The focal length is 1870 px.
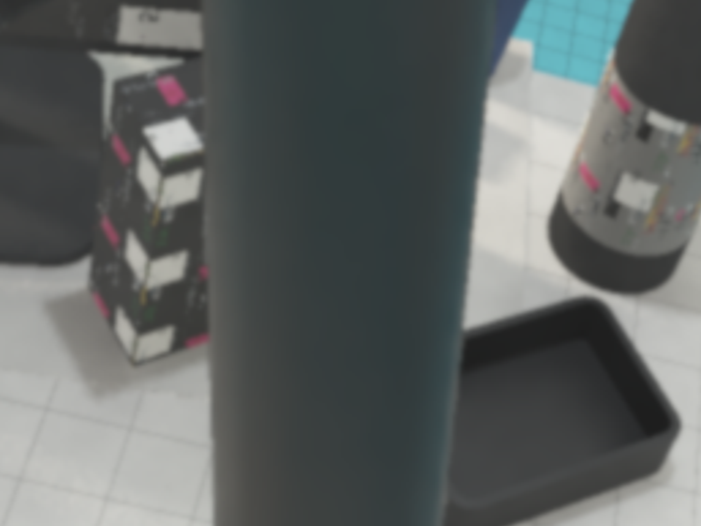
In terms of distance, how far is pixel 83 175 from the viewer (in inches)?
44.21

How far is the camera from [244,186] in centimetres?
51.8

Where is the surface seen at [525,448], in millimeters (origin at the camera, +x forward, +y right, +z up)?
(1061, 98, -105)

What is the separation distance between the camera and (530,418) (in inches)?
42.30

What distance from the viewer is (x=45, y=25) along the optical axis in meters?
1.051

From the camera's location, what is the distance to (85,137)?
1.142m

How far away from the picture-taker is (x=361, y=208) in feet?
1.674

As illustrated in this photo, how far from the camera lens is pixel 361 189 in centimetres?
50.5

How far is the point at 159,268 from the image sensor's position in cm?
99.3

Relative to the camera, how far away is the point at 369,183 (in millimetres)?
504
